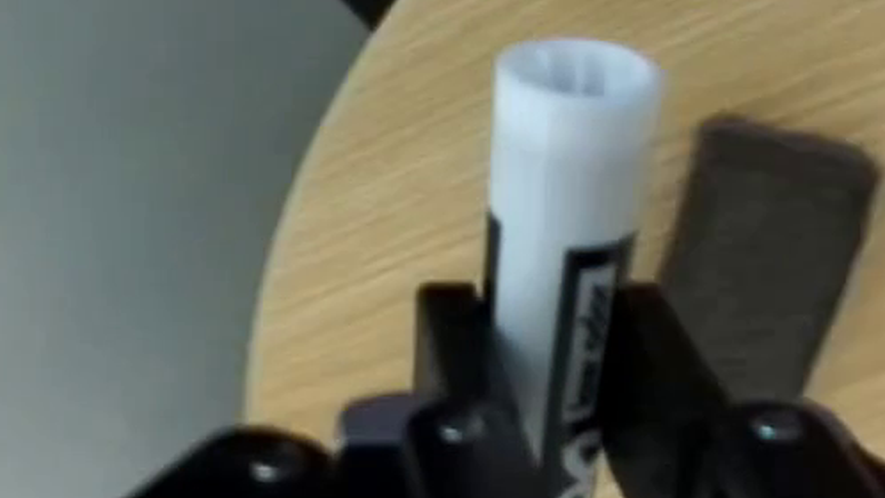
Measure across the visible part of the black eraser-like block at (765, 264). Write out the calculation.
True size ~ 4.9 cm
Edge pixels: (673, 239), (844, 285)
Size in pixels = sqrt((844 - 673)**2 + (285 - 239)**2) = 177 px
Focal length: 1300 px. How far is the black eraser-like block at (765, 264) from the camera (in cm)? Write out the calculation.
Depth = focal length * true size / size in pixels = 1300 * 4.9 / 177 = 36.0 cm
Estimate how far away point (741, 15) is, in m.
0.37
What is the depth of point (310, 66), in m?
1.03
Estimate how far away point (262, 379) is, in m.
0.49
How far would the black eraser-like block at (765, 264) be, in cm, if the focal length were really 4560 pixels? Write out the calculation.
Depth = focal length * true size / size in pixels = 4560 * 4.9 / 177 = 126.2 cm
